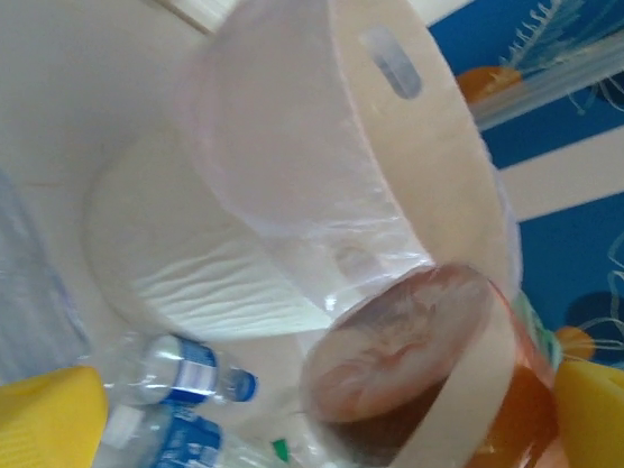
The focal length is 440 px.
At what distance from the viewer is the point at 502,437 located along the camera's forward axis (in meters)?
0.090

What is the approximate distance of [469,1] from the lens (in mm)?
635

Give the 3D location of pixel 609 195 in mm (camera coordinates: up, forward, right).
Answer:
(64, 724, 498)

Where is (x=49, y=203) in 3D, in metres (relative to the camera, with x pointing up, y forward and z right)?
(0.026, 0.382, -0.228)

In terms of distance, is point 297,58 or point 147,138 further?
point 147,138

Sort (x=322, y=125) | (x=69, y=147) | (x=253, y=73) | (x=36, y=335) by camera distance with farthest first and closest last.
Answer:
(x=69, y=147) > (x=36, y=335) > (x=253, y=73) > (x=322, y=125)

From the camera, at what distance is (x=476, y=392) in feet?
0.303

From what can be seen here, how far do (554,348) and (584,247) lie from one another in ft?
0.596

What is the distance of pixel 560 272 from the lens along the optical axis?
0.744 metres

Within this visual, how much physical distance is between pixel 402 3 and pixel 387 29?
0.026 metres

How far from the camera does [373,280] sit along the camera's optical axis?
244 mm

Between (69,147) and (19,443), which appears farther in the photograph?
(69,147)

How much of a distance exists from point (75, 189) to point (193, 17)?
0.337m

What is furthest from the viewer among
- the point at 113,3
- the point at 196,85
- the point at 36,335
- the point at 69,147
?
the point at 113,3

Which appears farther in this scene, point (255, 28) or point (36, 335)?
point (36, 335)

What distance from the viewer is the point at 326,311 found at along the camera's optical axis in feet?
0.903

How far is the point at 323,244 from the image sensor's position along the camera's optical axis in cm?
24.2

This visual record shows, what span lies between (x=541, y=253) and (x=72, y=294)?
0.726 meters

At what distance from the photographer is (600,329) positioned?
2.262 ft

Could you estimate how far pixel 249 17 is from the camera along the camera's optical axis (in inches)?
10.08

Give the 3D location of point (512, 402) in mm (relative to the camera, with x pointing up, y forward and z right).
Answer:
(-34, 90, 41)

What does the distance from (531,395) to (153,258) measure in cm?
29.7
